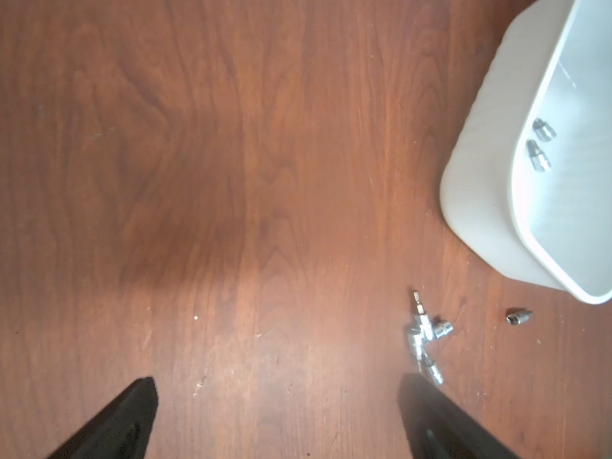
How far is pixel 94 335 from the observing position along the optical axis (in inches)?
5.24

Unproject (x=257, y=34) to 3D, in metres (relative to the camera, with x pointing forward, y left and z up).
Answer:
(0.172, 0.033, 0.120)

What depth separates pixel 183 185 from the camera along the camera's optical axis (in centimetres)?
15.3

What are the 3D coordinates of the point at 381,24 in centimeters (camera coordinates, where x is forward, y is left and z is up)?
(21.5, -5.8, 15.1)

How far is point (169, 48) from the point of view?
0.15 m

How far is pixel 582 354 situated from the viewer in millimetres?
343

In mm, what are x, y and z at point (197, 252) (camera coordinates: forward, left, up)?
(156, 68, -14)

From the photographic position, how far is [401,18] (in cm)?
22.4

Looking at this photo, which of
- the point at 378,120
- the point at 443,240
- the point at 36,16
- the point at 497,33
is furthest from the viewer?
the point at 497,33

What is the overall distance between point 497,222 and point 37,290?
0.936 ft

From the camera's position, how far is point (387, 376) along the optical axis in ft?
0.73

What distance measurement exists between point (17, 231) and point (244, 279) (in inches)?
4.78

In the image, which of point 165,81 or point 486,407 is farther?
point 486,407

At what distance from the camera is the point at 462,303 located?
25.9 centimetres

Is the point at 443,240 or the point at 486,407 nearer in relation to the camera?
the point at 443,240

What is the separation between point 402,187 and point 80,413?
0.26m

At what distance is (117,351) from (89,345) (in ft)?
0.05

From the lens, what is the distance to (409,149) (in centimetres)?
22.9

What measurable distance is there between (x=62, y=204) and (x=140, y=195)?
3.7cm

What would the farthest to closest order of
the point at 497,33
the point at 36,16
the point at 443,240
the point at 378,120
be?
1. the point at 497,33
2. the point at 443,240
3. the point at 378,120
4. the point at 36,16

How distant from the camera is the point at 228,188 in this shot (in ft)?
0.54

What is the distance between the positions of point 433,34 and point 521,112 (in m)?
0.10
